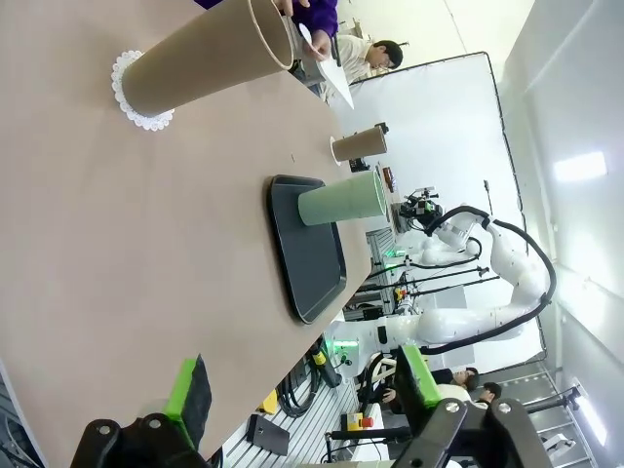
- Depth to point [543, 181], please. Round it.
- 3.26 m
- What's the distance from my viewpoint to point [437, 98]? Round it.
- 2.81 m
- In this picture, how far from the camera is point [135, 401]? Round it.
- 0.25 m
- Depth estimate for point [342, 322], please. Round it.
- 1.14 m
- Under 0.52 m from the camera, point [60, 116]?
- Yep
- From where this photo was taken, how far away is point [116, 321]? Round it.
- 0.25 m
